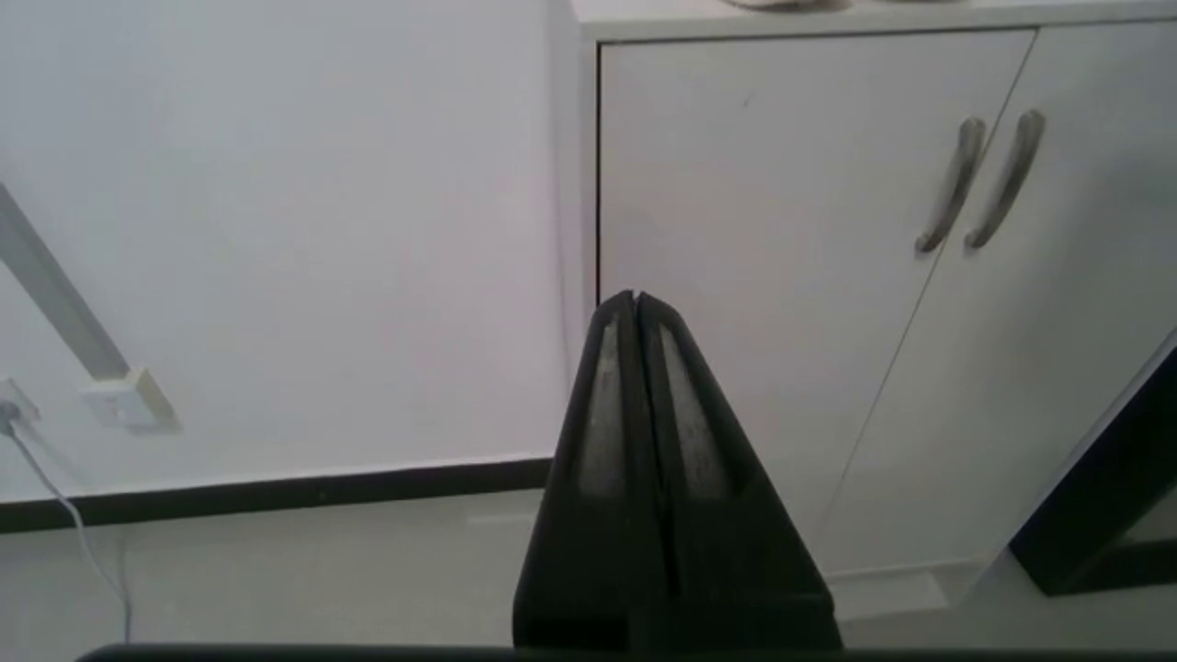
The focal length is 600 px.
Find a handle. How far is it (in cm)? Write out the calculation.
Position in the image: (1032, 122)
Edges: (977, 249), (1038, 113)
Size in pixels = sqrt((1038 - 977)^2 + (249 - 113)^2) = 149 px
True size: about 10.5 cm
Depth = focal length * true size / size in pixels = 600 * 10.5 / 149 = 42.3 cm
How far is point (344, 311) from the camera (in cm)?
79.8
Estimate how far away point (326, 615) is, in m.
0.91
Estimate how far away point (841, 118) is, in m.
0.40
